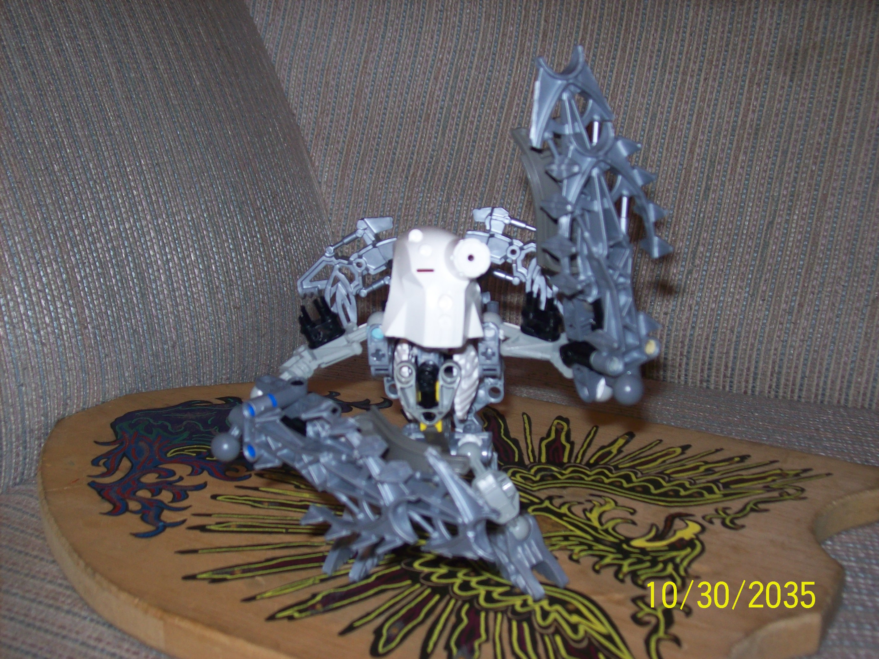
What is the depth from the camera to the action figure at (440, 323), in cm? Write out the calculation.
Opposite edges: (593, 76), (325, 574)
Real size across the line of sight ≈ 19.7 cm
Apparent size = √((593 - 325)² + (574 - 76)²) = 566 px
Focal length ≈ 1140 px
Distance from the camera = focal length · real size / apparent size = 1140 · 19.7 / 566 = 39.7 cm
